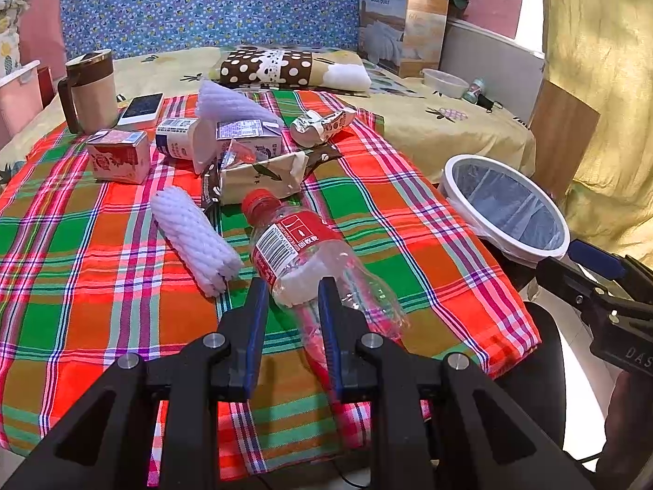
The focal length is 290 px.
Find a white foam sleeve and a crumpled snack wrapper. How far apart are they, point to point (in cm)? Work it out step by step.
White foam sleeve: pixel (195, 239), depth ≈ 19.4 cm
Crumpled snack wrapper: pixel (322, 124), depth ≈ 34.9 cm
Gap across the image ≈ 16.6 cm
Depth gap = 34.9 - 19.4 = 15.5 cm
Straight-line distance = √(gap across the image² + depth gap²) = √(16.6² + 15.5²) = 22.7 cm
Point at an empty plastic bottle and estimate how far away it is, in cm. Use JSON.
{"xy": [299, 252], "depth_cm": 16.5}
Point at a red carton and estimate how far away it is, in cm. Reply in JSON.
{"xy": [117, 154], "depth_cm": 26.8}
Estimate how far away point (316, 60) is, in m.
0.812
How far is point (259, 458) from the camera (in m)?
0.107
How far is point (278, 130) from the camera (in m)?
0.303
